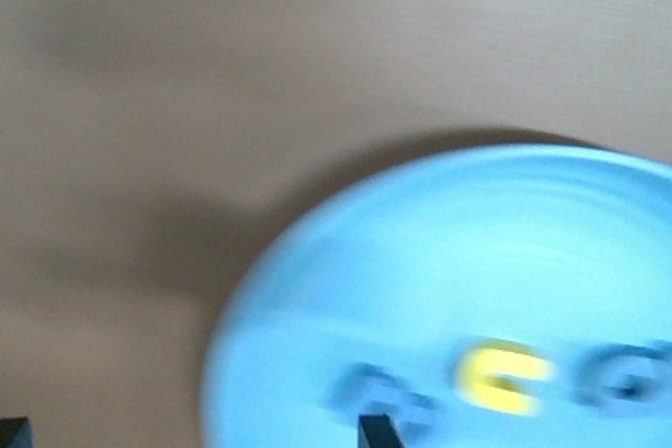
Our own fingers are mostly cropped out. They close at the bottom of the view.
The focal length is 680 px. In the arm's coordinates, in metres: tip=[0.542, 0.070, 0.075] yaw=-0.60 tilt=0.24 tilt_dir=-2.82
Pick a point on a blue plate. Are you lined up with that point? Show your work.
Blue plate: at (499, 293)
Going straight down, the gripper lands at: (231, 319)
Gap right in the picture ≈ 0.087 m
Gap up in the picture ≈ 0.006 m
Picture right, in the arm's axes = (cos(yaw), sin(yaw)) = (cos(-0.60), sin(-0.60)) = (0.825, -0.565)
Picture up, in the arm's axes = (-sin(yaw), cos(yaw)) = (0.565, 0.825)
Move = gap right × picture right + gap up × picture up = 0.087 × (0.825, -0.565) + 0.006 × (0.565, 0.825) = (0.075, -0.044) m
New position = tip + move = (0.542, 0.070) + (0.075, -0.044) = (0.617, 0.026) m
Length of the move = √(0.075² + (-0.044)²) = 0.087 m
Lined up (within 0.02 m)? 0.087 ≥ 0.02, so no
